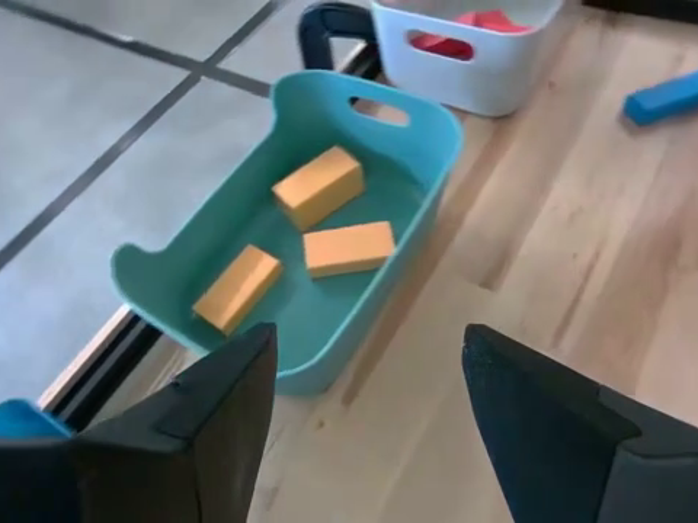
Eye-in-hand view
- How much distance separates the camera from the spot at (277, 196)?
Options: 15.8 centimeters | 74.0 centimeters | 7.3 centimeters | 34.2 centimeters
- 34.2 centimeters
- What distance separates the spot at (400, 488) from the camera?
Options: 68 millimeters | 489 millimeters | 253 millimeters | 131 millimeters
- 253 millimeters
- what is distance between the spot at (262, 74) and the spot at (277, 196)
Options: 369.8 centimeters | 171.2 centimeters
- 171.2 centimeters
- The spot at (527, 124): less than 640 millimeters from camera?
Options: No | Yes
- Yes
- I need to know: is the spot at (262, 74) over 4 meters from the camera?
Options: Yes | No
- No
